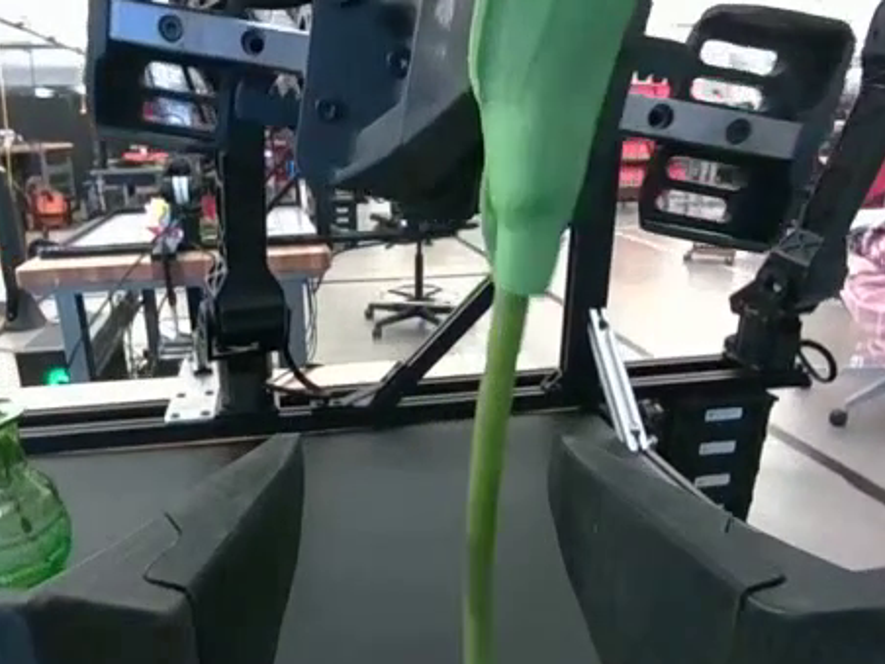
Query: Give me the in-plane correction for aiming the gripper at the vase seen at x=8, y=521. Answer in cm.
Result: 24.2 left, 17.6 down
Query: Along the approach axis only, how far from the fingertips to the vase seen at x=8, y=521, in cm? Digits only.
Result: 24.0
